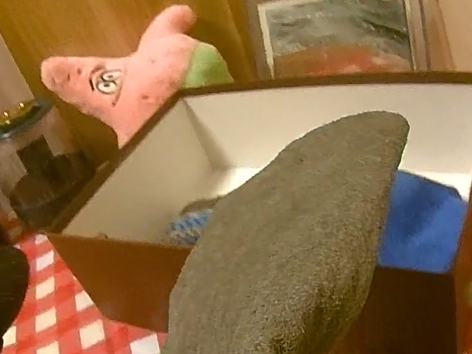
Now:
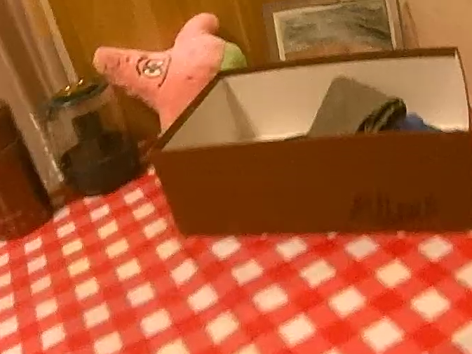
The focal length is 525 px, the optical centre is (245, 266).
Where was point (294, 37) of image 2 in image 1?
[285, 36]
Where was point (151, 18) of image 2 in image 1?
[109, 13]
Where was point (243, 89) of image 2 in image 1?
[207, 111]
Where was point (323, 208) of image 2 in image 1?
hidden
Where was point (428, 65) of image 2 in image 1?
[443, 94]
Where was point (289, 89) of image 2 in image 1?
[262, 114]
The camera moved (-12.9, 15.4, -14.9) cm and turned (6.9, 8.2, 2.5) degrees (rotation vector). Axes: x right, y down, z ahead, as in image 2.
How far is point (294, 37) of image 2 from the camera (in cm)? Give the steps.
Match in image 1: (285, 36)
Lens distortion: too large to triangulate
Depth by eye ~ 77.1 cm
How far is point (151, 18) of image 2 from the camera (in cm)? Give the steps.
Match in image 1: (109, 13)
Lens distortion: too large to triangulate
Depth by eye ~ 77.7 cm
